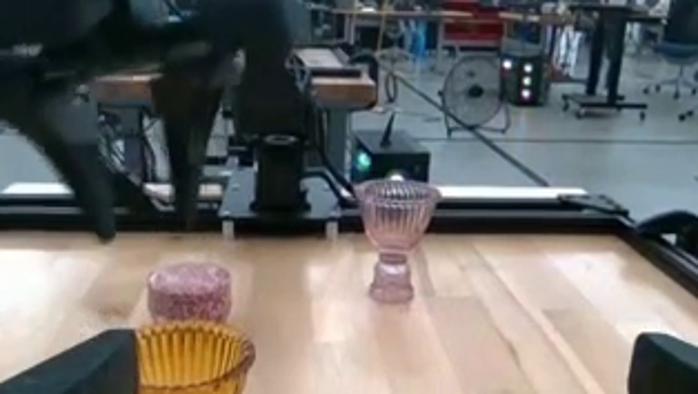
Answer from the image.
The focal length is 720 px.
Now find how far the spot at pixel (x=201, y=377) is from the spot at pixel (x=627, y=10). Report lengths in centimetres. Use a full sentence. The real-world distance between the spot at pixel (x=627, y=10) and the spot at pixel (x=201, y=377) is approximately 534 cm.
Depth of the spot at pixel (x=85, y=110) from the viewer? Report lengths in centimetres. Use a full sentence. The spot at pixel (x=85, y=110) has a depth from the camera of 35 cm.
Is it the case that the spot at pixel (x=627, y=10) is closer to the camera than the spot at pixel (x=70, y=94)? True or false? false
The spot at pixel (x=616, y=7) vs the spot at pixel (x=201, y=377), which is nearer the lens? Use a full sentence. Of the spot at pixel (x=616, y=7) and the spot at pixel (x=201, y=377), the shallower in depth is the spot at pixel (x=201, y=377).
